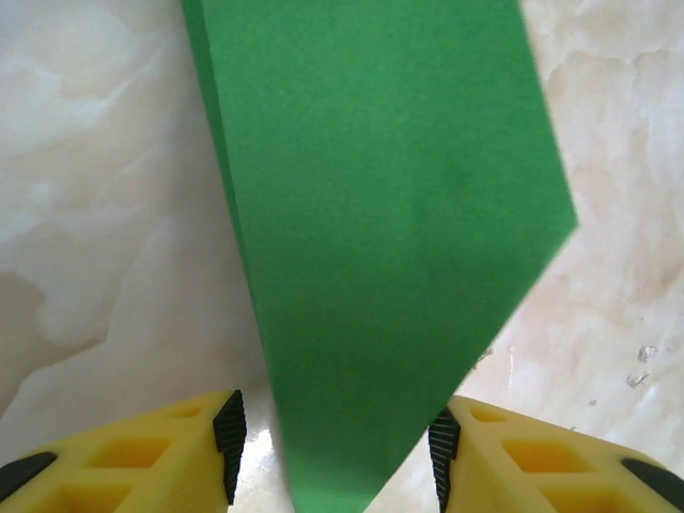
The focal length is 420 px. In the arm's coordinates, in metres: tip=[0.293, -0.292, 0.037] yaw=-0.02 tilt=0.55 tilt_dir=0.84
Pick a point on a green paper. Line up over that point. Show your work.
Green paper: pixel (400, 198)
Going straight down, the gripper lands at: (307, 381)
Error right in the picture ≈ 0.008 m
Error up in the picture ≈ 0.047 m
Picture right, in the arm's axes = (cos(yaw), sin(yaw)) = (cos(-0.02), sin(-0.02)) = (1.000, -0.020)
Picture up, in the arm's axes = (-sin(yaw), cos(yaw)) = (0.020, 1.000)
Move = error right × picture right + error up × picture up = 0.008 × (1.000, -0.020) + 0.047 × (0.020, 1.000) = (0.009, 0.047) m
Goal = tip + move = (0.293, -0.292) + (0.009, 0.047) = (0.302, -0.245) m
Length of the move = √(0.009² + 0.047²) = 0.048 m
Lined up before moving (within 0.02 m)? 0.048 ≥ 0.02, so no
